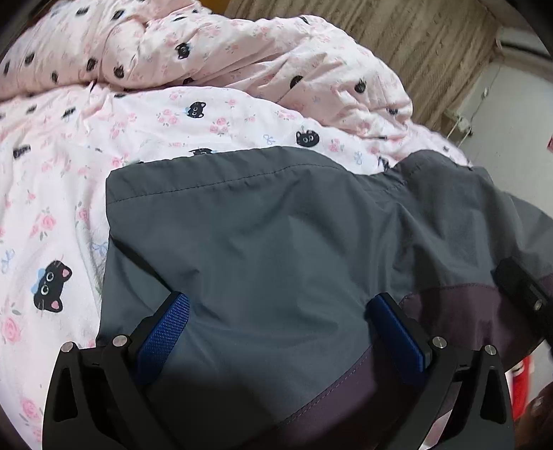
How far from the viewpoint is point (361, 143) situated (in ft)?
1.03

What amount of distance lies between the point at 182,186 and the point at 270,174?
48mm

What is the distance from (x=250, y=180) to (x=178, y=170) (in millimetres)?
40

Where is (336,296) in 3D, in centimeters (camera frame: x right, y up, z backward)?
(3.1, -3.6, -10.4)

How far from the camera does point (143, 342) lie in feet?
0.19

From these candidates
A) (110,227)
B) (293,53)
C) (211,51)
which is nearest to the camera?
(110,227)

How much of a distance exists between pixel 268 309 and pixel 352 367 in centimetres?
5.1

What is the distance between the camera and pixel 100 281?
83 millimetres

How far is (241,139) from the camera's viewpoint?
0.25 metres

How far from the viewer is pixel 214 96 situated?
0.27 m

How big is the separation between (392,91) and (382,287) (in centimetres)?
41.4

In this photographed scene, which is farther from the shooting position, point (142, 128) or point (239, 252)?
point (142, 128)

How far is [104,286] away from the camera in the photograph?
82mm

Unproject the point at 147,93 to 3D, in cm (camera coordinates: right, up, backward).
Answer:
(-20.8, 21.3, -25.7)

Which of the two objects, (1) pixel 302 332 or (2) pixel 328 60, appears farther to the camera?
(2) pixel 328 60

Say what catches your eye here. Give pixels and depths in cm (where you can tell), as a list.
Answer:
- bedspread (64, 170)
- grey garment (277, 248): 11.1 cm

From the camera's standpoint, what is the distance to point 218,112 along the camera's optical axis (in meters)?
0.26

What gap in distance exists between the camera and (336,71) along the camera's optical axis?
266 millimetres
